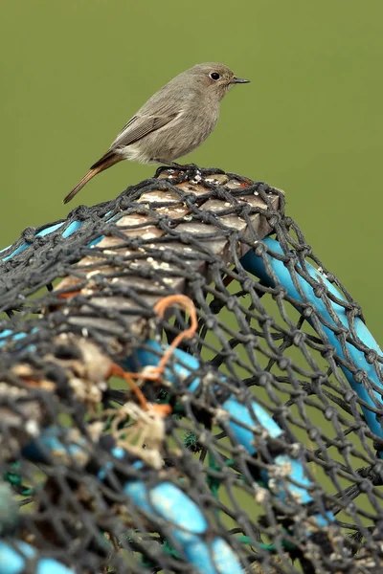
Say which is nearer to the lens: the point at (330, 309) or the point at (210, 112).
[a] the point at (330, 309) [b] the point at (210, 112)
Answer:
[a] the point at (330, 309)
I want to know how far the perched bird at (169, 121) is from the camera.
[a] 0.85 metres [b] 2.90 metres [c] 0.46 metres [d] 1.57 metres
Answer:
[a] 0.85 metres
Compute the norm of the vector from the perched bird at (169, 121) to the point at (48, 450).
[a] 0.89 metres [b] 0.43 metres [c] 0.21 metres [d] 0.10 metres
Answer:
[b] 0.43 metres
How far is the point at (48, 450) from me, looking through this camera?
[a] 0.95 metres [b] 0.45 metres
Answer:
[b] 0.45 metres
